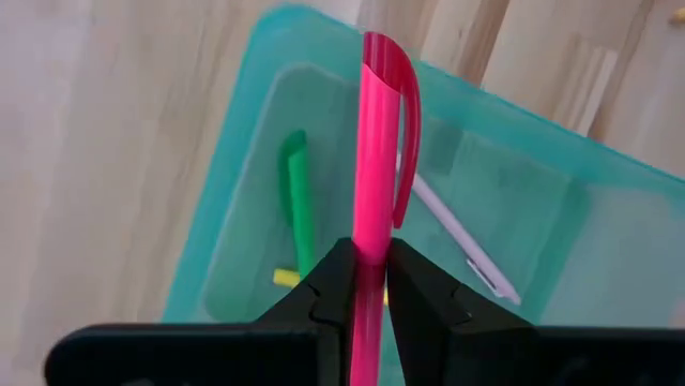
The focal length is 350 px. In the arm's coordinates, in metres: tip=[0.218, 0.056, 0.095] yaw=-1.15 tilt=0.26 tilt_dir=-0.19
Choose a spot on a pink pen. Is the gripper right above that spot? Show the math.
Pink pen: pixel (375, 161)
Where the gripper would land: (336, 203)
Gap right in the image ≈ -0.003 m
Gap up in the image ≈ 0.030 m
Image right, in the arm's axes = (cos(yaw), sin(yaw)) = (cos(-1.15), sin(-1.15)) = (0.408, -0.913)
Image up, in the arm's axes = (-sin(yaw), cos(yaw)) = (0.913, 0.408)
Move = gap right * image right + gap up * image up = -0.003 * (0.408, -0.913) + 0.030 * (0.913, 0.408) = (0.026, 0.015) m
Target = tip + move = (0.218, 0.056) + (0.026, 0.015) = (0.244, 0.071) m
Distance to move = sqrt(0.026^2 + 0.015^2) = 0.030 m
Lined up (within 0.02 m)? 0.030 >= 0.02, so no
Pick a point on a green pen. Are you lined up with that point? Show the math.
Green pen: pixel (299, 204)
Where the gripper would land: (336, 203)
Gap right in the image ≈ -0.024 m
Gap up in the image ≈ 0.001 m
Image right, in the arm's axes = (cos(yaw), sin(yaw)) = (cos(-1.15), sin(-1.15)) = (0.408, -0.913)
Image up, in the arm's axes = (-sin(yaw), cos(yaw)) = (0.913, 0.408)
Move = gap right * image right + gap up * image up = -0.024 * (0.408, -0.913) + 0.001 * (0.913, 0.408) = (-0.009, 0.022) m
Target = tip + move = (0.218, 0.056) + (-0.009, 0.022) = (0.209, 0.078) m
Distance to move = sqrt((-0.009)^2 + 0.022^2) = 0.024 m
Lined up (within 0.02 m)? 0.024 >= 0.02, so no
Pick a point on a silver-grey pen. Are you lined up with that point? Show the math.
Silver-grey pen: pixel (455, 235)
Where the gripper would land: (336, 203)
Gap right in the image ≈ 0.079 m
Gap up in the image ≈ -0.024 m
Image right, in the arm's axes = (cos(yaw), sin(yaw)) = (cos(-1.15), sin(-1.15)) = (0.408, -0.913)
Image up, in the arm's axes = (-sin(yaw), cos(yaw)) = (0.913, 0.408)
Move = gap right * image right + gap up * image up = 0.079 * (0.408, -0.913) + (-0.024) * (0.913, 0.408) = (0.010, -0.082) m
Target = tip + move = (0.218, 0.056) + (0.010, -0.082) = (0.228, -0.026) m
Distance to move = sqrt(0.010^2 + (-0.082)^2) = 0.083 m
Lined up (within 0.02 m)? 0.083 >= 0.02, so no
